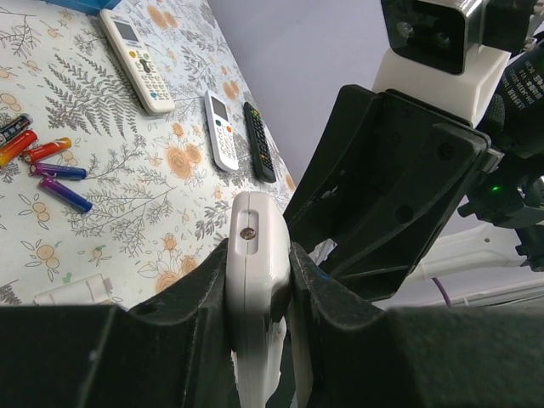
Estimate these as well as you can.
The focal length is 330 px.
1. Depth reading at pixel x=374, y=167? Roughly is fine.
Approx. 187 millimetres.
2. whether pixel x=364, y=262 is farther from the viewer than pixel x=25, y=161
No.
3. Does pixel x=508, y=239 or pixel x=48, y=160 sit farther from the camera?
Pixel x=508, y=239.
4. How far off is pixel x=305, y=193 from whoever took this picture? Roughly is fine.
Approx. 181 millimetres.
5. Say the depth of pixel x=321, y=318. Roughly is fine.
Approx. 64 millimetres.
